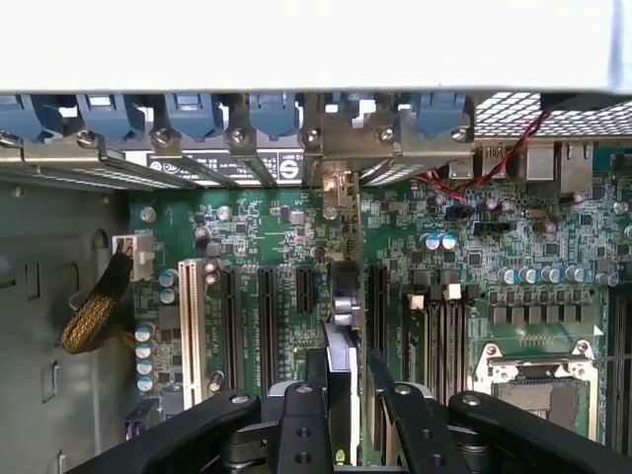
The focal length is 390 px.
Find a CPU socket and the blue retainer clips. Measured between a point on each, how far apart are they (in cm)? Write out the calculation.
CPU socket: pixel (538, 385), depth ~ 22.5 cm
Blue retainer clips: pixel (272, 114), depth ~ 9.4 cm
Offset in the image plane ~ 18.2 cm
Depth offset = 22.5 - 9.4 = 13.1 cm
Straight-line distance = sqrt(offset in the image plane**2 + depth offset**2) = sqrt(18.2**2 + 13.1**2) = 22.4 cm
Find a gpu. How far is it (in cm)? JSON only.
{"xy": [341, 341], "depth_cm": 14.3}
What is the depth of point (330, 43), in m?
0.06
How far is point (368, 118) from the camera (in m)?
0.11
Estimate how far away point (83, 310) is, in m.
0.15
